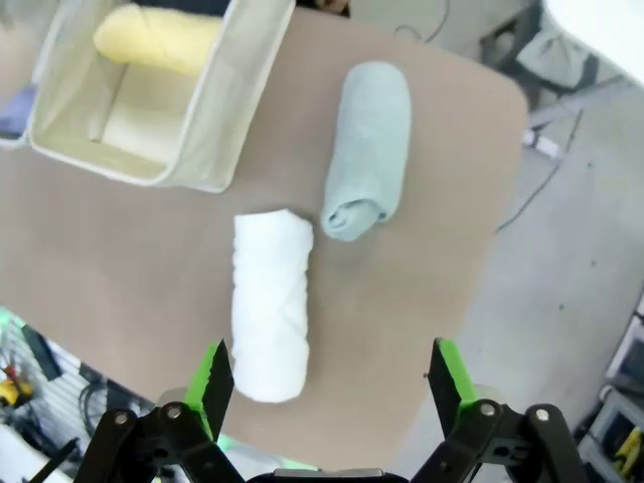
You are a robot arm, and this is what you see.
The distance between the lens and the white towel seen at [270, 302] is 36.3 centimetres.
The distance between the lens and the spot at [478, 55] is 119.7 centimetres.
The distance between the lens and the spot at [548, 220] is 126.4 centimetres.
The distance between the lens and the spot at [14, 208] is 46.9 centimetres.
